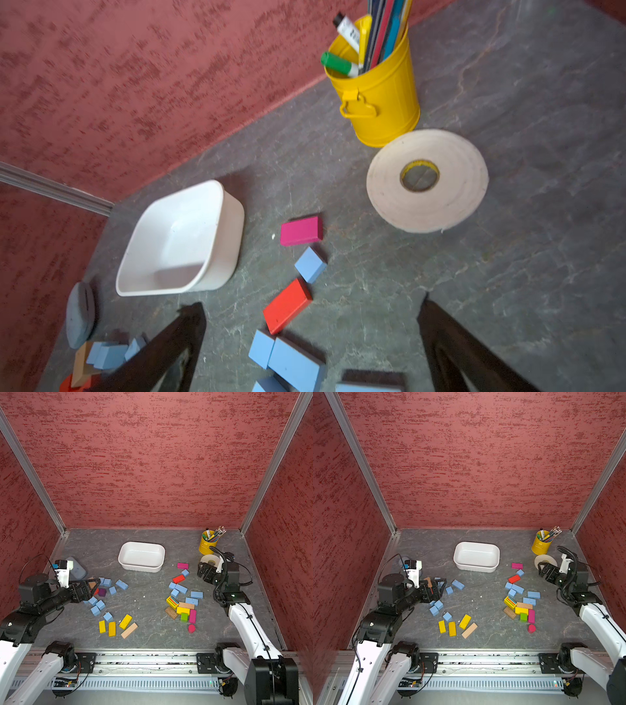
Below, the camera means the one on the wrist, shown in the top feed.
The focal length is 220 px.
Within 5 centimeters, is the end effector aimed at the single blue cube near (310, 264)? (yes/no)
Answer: no
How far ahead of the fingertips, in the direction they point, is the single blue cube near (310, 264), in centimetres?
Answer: 14.4 centimeters
